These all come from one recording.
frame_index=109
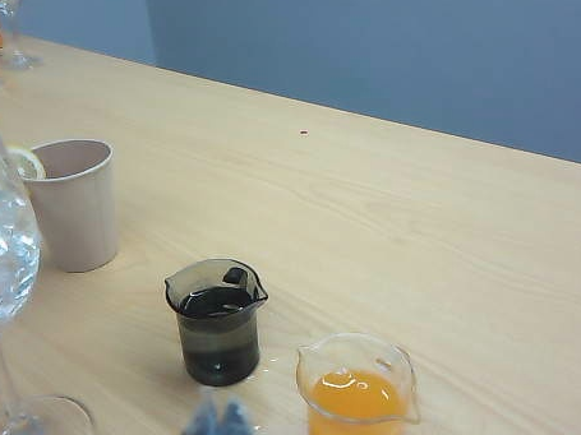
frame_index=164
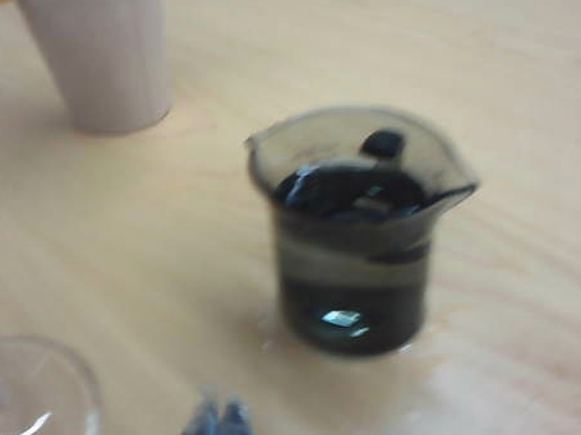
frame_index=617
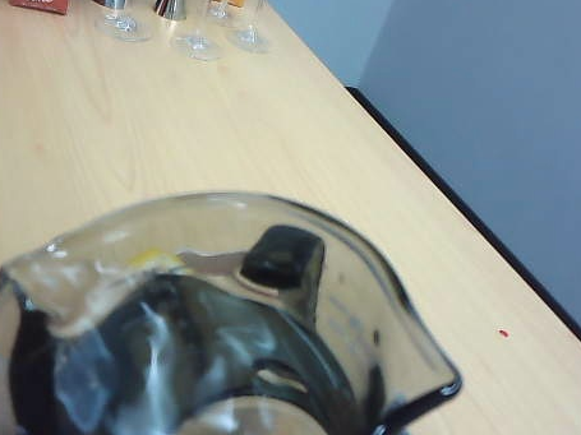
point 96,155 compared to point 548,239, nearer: Point 96,155
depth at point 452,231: 66 cm
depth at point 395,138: 239 cm
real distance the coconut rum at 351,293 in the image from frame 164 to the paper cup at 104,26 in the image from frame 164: 17 cm
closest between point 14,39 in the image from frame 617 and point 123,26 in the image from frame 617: Point 14,39 in the image from frame 617
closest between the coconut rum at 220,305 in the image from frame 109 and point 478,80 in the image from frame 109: The coconut rum at 220,305 in the image from frame 109
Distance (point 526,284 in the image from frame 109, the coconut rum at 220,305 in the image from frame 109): 24 cm
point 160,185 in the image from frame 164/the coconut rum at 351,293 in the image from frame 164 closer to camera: The coconut rum at 351,293 in the image from frame 164
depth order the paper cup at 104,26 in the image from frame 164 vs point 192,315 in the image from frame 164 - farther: The paper cup at 104,26 in the image from frame 164
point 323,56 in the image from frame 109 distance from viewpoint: 200 cm
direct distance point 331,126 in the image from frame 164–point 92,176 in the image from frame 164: 13 cm
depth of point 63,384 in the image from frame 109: 38 cm
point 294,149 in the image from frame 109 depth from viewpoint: 67 cm
